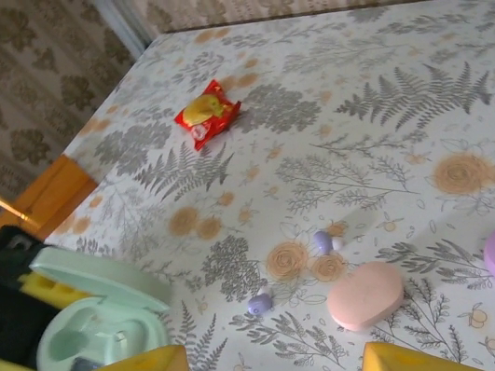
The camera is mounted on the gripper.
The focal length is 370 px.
Drag the pink case located at (366, 295) horizontally toward the nearest side edge of the frame. Which of its sides is at the back, left or right? left
Which side of the pink case located at (366, 295) would you tap to send it toward the middle of the picture, left or right? right
